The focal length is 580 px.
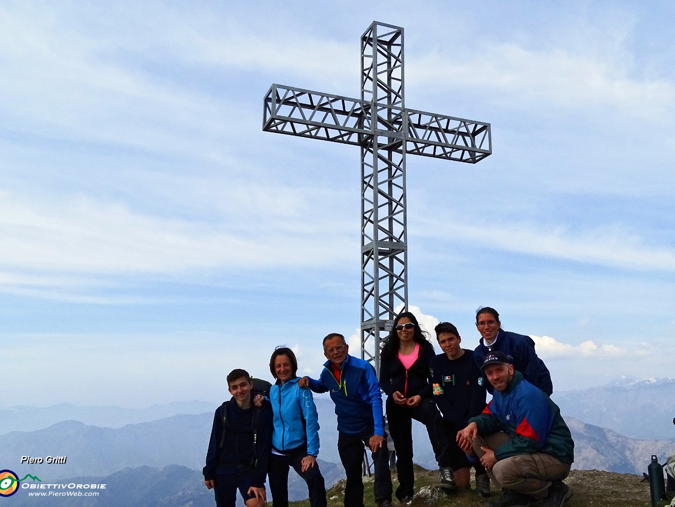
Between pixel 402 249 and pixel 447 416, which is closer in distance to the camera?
pixel 447 416

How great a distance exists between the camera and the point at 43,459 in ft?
44.1

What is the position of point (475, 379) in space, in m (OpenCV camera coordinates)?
(1.68, 1.54, 7.13)

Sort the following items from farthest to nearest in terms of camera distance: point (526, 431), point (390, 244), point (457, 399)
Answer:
1. point (390, 244)
2. point (457, 399)
3. point (526, 431)

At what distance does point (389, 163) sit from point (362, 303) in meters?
3.22

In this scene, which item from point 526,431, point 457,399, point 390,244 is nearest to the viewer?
point 526,431

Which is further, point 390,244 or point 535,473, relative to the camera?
point 390,244

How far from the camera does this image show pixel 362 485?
7.27 meters

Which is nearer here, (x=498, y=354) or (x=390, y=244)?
(x=498, y=354)

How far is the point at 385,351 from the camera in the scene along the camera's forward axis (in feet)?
24.8

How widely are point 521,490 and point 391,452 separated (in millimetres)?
5430

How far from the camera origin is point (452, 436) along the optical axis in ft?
24.3

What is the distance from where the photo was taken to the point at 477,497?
737 centimetres

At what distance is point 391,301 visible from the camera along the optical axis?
12.6 m

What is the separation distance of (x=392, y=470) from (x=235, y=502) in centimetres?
528

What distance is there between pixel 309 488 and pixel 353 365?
58.2 inches

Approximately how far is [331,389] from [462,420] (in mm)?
1652

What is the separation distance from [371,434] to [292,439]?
999 mm

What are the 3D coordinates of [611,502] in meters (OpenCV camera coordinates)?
(3.41, 3.09, 7.26)

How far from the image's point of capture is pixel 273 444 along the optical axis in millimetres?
6827

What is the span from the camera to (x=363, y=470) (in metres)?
11.9

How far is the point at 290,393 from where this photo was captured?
682 centimetres

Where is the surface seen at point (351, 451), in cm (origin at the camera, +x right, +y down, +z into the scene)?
(17, 242, 718)
